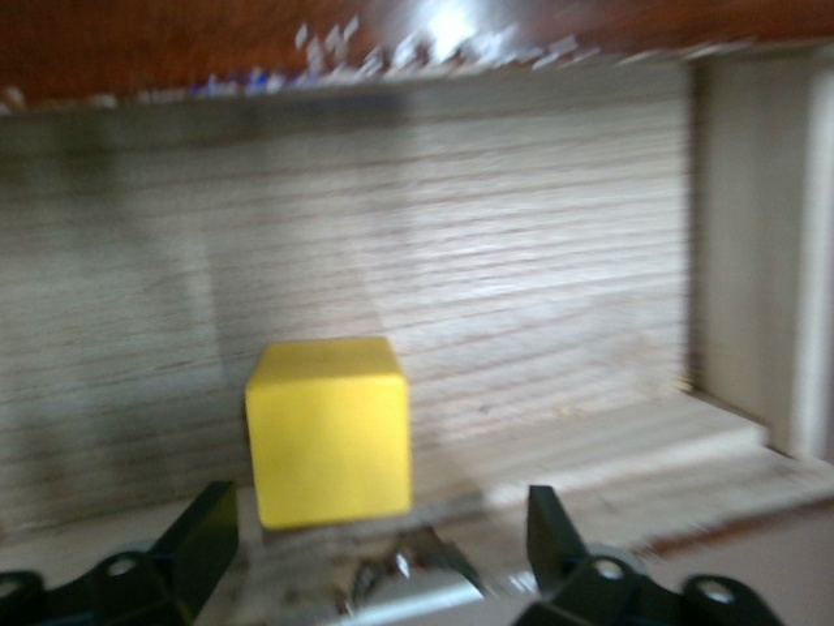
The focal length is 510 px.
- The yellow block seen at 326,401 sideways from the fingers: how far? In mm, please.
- 18 mm left, more or less.
